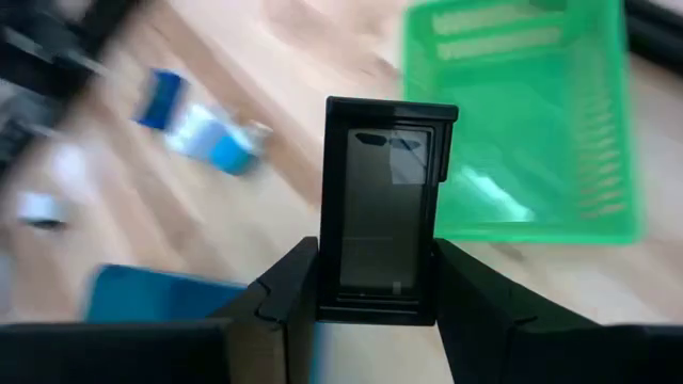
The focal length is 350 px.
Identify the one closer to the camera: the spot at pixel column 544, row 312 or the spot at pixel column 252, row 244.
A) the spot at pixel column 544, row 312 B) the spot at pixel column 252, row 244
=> A)
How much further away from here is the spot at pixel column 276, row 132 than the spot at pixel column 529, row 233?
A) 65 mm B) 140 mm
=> B)
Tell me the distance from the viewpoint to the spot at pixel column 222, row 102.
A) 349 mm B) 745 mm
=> A)
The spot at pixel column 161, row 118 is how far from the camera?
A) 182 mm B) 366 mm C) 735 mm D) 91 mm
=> B)
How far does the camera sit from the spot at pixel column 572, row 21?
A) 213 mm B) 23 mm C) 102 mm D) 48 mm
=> A)
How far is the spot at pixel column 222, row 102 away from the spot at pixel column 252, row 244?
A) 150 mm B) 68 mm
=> A)
